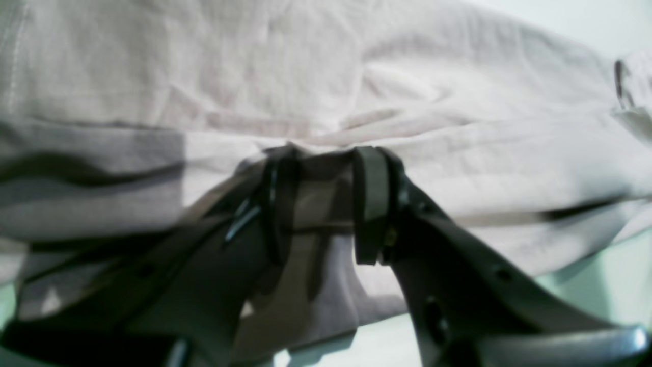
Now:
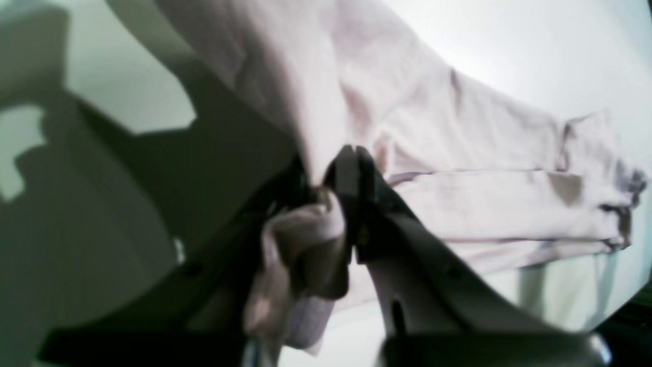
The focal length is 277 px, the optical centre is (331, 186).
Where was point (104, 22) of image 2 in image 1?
out of view
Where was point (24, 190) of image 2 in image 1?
out of view
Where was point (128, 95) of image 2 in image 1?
out of view
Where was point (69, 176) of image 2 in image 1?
out of view
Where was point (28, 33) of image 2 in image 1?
out of view
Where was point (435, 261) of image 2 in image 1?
on the gripper
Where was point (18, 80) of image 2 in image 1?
out of view
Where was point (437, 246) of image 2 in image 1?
on the gripper
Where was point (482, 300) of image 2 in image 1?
on the gripper
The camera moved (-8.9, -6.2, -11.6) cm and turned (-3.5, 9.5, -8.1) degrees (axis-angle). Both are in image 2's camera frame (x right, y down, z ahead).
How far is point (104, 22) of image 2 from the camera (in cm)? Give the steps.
Same point in image 1: out of view, so can't triangulate
Depth: about 11.6 cm
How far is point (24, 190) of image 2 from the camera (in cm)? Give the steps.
Same point in image 1: out of view, so can't triangulate
Depth: about 10.7 cm
